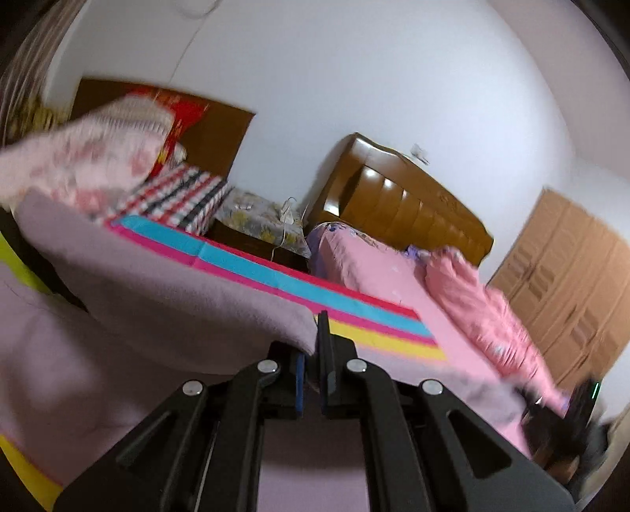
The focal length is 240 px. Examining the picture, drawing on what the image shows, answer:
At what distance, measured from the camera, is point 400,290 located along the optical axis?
40.57 inches

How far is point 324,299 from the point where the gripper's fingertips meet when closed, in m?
0.358

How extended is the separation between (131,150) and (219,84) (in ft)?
2.389

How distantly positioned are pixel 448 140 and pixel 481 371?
1.650m

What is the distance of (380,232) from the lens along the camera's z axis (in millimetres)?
1626

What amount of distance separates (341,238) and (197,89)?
1.268 m

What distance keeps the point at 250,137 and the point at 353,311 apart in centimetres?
128.2

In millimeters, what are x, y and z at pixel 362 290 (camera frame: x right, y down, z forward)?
(189, 116, 925)

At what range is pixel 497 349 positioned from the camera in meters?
0.823

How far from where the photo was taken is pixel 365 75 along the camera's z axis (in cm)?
123.3

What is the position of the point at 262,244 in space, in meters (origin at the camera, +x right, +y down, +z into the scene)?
(-0.256, -0.079, 1.228)

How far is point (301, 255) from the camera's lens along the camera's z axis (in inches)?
50.92

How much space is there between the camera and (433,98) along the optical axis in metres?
1.356

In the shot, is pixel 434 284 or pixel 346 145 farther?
pixel 346 145

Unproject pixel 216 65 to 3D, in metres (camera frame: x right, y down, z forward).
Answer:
(-0.580, -1.175, 1.041)

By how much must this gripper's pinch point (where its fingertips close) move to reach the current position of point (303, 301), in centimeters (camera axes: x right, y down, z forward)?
(-1.7, 4.1, 31.4)

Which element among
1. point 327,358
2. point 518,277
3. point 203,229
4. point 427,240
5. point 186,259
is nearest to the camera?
point 327,358

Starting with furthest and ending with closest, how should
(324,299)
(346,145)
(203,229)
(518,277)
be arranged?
(518,277)
(346,145)
(203,229)
(324,299)

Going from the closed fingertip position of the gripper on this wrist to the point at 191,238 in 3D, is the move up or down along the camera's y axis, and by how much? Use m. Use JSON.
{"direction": "up", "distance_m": 0.077}

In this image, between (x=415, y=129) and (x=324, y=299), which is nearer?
(x=324, y=299)

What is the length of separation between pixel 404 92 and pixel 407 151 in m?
0.444

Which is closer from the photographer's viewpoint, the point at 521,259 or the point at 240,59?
the point at 240,59

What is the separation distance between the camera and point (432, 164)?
63.68 inches

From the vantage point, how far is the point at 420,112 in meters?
1.407

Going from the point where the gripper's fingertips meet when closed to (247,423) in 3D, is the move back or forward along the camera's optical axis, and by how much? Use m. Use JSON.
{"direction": "back", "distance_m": 0.082}

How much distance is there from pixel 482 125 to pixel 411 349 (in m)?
2.108

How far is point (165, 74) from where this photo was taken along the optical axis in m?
0.978
